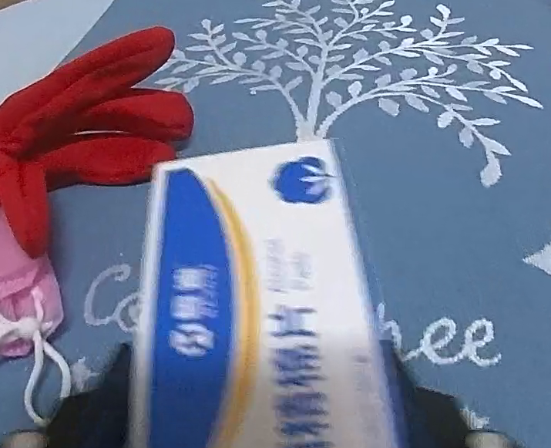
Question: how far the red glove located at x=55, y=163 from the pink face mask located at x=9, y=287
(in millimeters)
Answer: Approximately 56 millimeters.

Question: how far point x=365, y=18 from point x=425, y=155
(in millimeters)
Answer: Approximately 118 millimeters.

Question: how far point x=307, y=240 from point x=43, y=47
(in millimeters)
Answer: Approximately 286 millimeters.

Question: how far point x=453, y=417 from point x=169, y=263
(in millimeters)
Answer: Approximately 74 millimeters.

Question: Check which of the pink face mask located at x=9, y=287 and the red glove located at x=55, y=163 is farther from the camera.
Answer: The red glove lies farther out.

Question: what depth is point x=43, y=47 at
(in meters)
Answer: 0.297 meters or so.

